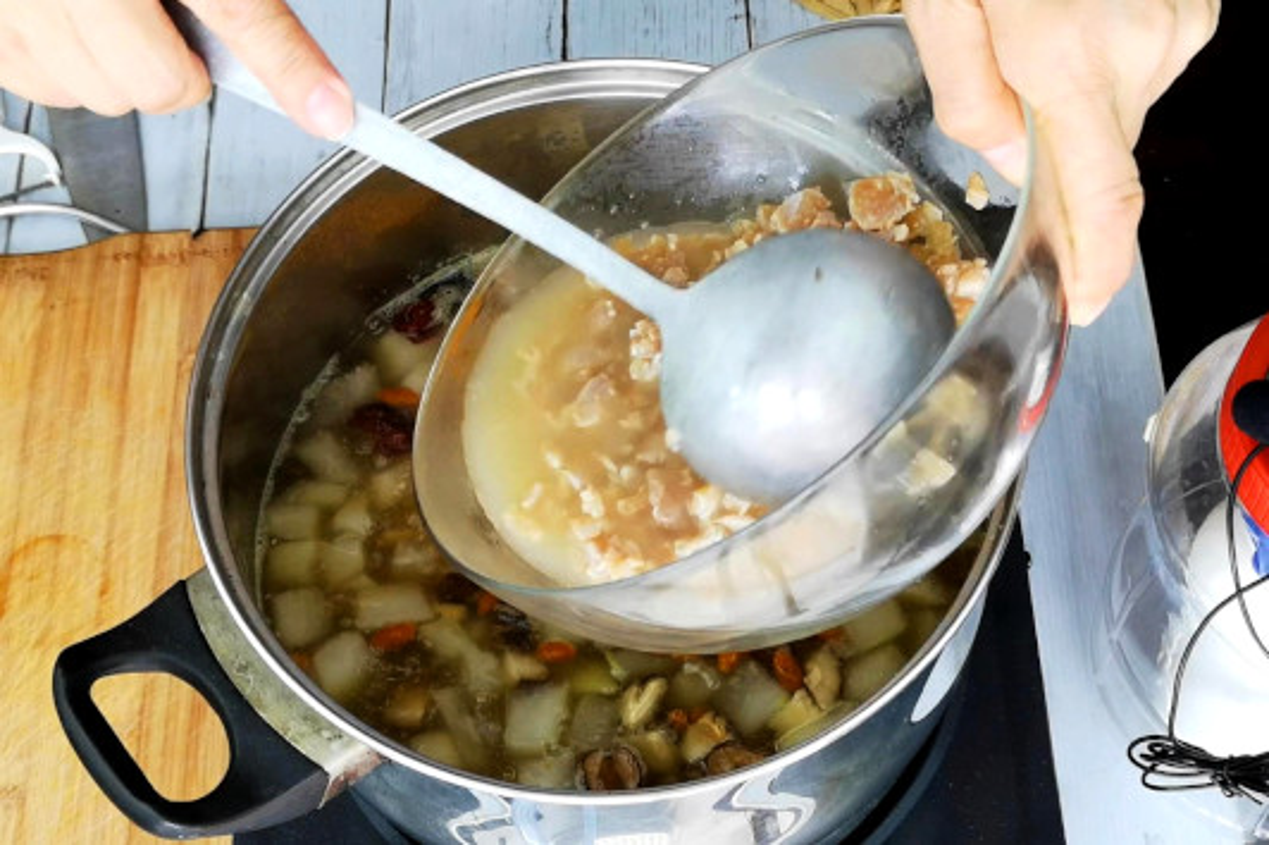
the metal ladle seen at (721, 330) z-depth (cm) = 65.2
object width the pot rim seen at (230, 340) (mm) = 249
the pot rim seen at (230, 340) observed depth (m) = 0.738
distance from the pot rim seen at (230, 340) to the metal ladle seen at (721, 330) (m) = 0.178
